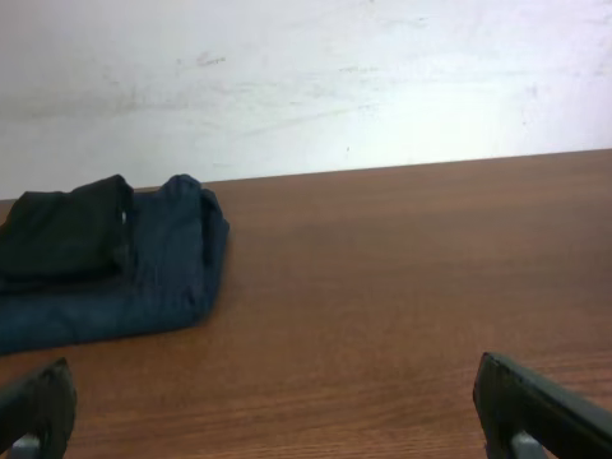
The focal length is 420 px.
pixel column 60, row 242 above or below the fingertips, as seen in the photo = above
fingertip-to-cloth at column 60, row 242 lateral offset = left: 0.194 m
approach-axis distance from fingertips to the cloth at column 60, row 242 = 0.254 m
